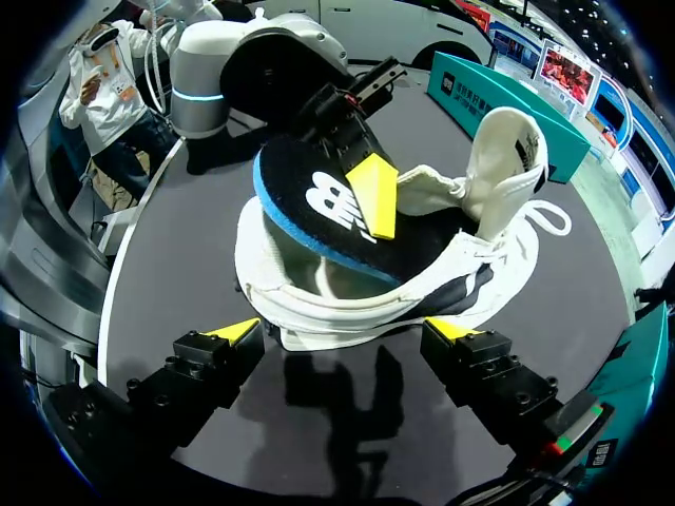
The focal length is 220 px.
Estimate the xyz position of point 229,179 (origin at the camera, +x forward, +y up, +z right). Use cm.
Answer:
(28.9, 9.2, -16.5)

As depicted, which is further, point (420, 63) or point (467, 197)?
point (420, 63)

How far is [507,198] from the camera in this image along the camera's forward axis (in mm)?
84

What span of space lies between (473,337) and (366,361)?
12.1 cm

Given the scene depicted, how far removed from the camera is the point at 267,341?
0.177 metres

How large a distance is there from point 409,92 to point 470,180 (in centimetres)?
53.8

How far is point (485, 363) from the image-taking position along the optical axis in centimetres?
6.0

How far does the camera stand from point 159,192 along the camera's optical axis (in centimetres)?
28.6

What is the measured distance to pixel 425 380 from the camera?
0.157 meters

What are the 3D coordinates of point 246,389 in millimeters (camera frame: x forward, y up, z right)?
(151, -128, -84)

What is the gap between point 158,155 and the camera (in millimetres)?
537

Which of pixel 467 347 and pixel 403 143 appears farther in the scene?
pixel 403 143

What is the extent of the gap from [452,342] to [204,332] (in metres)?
0.211

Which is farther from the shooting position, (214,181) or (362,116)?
(214,181)

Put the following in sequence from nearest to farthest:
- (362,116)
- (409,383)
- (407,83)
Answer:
(362,116) < (409,383) < (407,83)

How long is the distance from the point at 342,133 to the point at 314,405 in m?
0.203

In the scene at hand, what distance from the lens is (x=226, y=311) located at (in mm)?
190

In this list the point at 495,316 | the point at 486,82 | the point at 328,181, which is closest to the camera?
the point at 328,181

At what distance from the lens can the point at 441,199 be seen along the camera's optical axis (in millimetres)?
140

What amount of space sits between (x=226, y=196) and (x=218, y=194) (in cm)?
1.5

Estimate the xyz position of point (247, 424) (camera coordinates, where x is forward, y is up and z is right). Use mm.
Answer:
(132, -157, -82)

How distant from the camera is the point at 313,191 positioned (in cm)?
9.1

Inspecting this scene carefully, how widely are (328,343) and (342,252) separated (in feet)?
0.380
